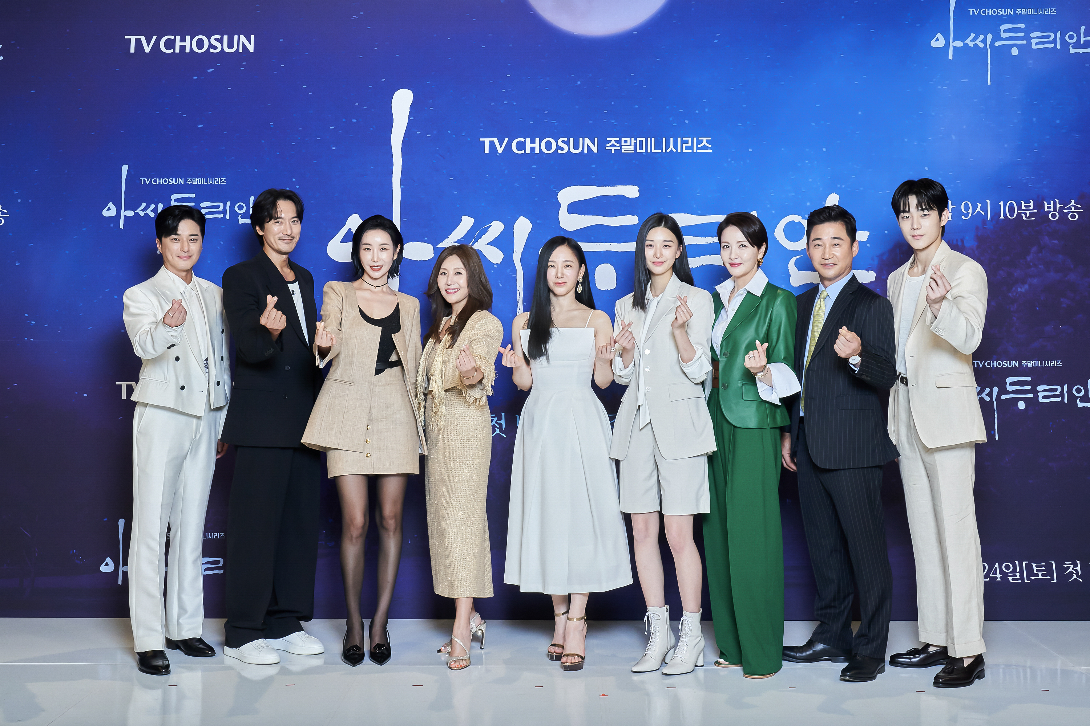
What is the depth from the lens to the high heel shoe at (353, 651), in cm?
508.0
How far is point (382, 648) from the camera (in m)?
5.009
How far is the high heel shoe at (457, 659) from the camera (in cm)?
495.2
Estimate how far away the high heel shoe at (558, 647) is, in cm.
517.0
